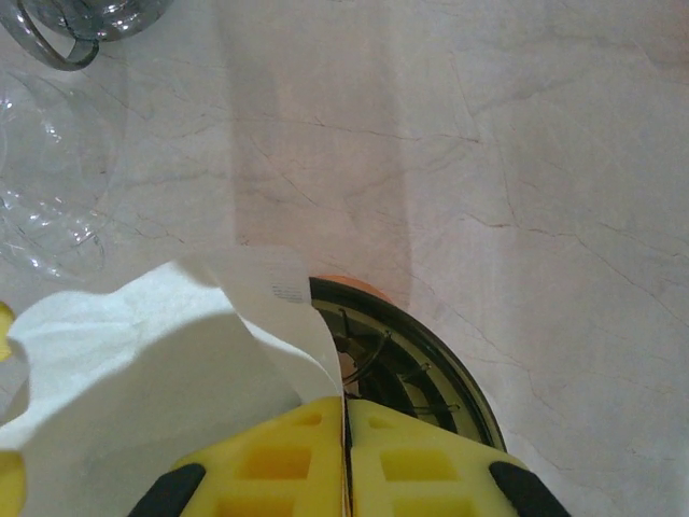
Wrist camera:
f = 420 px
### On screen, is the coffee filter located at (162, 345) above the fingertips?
Yes.

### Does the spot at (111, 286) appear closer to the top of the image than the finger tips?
Yes.

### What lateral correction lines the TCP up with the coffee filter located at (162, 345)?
0.038 metres to the left.

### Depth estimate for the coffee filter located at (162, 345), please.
0.086 metres.

